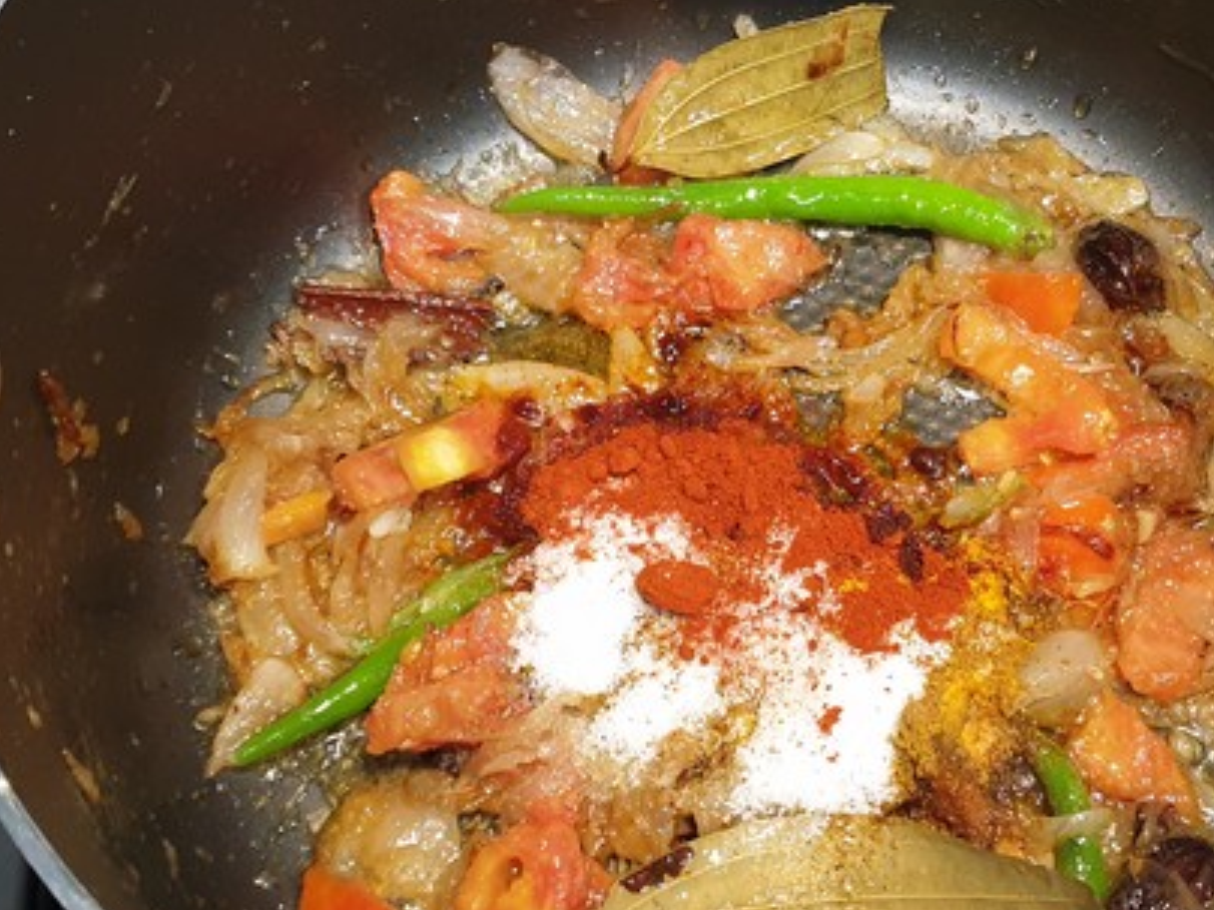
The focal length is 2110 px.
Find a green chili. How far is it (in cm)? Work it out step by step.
Position in the image: (803, 202)
Edge pixels: (503, 202), (1050, 226)
Apparent size = sqrt((1050 - 503)^2 + (226 - 202)^2) = 548 px
Actual size: about 9.3 cm
Depth = focal length * actual size / apparent size = 2110 * 9.3 / 548 = 35.8 cm
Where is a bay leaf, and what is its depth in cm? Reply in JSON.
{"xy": [827, 908], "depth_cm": 29.8}
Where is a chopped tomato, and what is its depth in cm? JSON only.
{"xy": [524, 905], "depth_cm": 30.5}
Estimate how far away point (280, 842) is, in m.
0.320
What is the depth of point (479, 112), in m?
0.366
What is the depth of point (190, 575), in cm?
33.4
